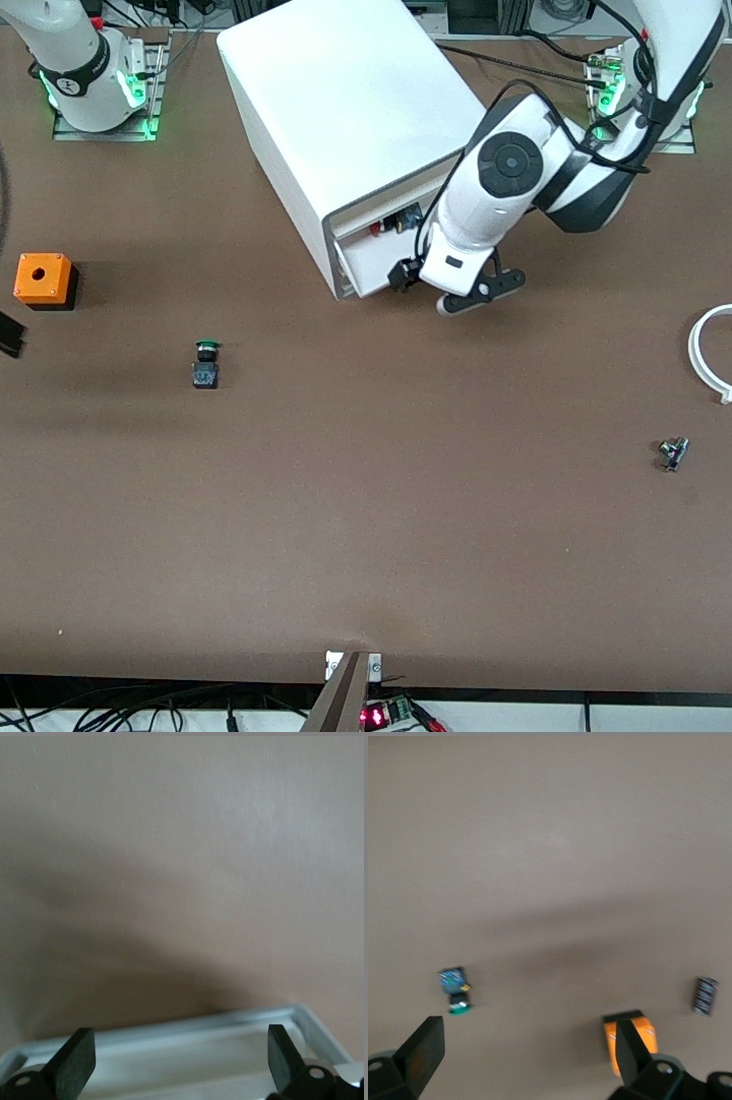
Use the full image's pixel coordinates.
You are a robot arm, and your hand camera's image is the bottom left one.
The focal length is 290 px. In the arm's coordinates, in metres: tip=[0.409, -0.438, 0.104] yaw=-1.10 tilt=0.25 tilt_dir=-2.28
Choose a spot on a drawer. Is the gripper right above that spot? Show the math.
Drawer: at (185, 1029)
Going straight down, the gripper lands at: (178, 951)
Gap right in the image ~ 0.003 m
Gap up in the image ~ -0.075 m
Image right, in the arm's axes = (cos(yaw), sin(yaw)) = (cos(-1.10), sin(-1.10)) = (0.454, -0.891)
Image up, in the arm's axes = (-sin(yaw), cos(yaw)) = (0.891, 0.454)
Move = gap right * image right + gap up * image up = 0.003 * (0.454, -0.891) + (-0.075) * (0.891, 0.454) = (-0.065, -0.037) m
New position = tip + move = (0.409, -0.438) + (-0.065, -0.037) = (0.344, -0.475) m
Distance to move = sqrt((-0.065)**2 + (-0.037)**2) = 0.075 m
Lined up (within 0.02 m)? 0.075 >= 0.02, so no
